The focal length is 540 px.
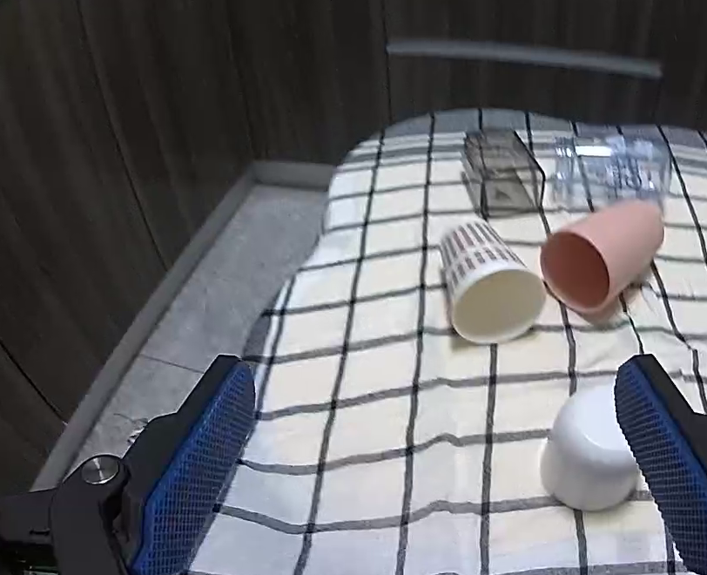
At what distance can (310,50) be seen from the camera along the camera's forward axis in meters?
1.133

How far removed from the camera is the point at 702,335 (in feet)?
1.255

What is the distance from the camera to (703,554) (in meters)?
0.063

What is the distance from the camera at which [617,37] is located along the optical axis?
0.887 metres

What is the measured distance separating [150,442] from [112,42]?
3.070 ft

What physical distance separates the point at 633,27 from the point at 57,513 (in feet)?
3.701

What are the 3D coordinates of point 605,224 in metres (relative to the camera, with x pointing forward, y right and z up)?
(0.399, 0.204, 0.049)

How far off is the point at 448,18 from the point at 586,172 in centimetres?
66.0

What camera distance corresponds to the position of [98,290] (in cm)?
91.8

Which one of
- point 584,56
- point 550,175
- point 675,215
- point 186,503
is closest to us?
point 186,503

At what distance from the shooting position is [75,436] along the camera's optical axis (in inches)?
34.70

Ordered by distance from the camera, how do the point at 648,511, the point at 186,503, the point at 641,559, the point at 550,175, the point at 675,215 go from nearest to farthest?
the point at 186,503 → the point at 641,559 → the point at 648,511 → the point at 675,215 → the point at 550,175

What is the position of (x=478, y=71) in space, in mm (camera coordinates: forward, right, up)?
(1044, 258, 457)

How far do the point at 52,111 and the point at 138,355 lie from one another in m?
0.545

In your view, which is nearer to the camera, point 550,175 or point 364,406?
point 364,406

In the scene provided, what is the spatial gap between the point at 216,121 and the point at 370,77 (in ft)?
1.248

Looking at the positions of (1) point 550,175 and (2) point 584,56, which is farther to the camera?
(2) point 584,56

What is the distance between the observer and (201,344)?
1.104 metres

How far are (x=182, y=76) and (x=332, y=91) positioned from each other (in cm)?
35.7

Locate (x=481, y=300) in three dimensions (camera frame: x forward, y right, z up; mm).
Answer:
(386, 93, -10)

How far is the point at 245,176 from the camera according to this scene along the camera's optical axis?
1384 mm

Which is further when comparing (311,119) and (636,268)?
(311,119)

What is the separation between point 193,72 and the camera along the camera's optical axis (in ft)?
3.490
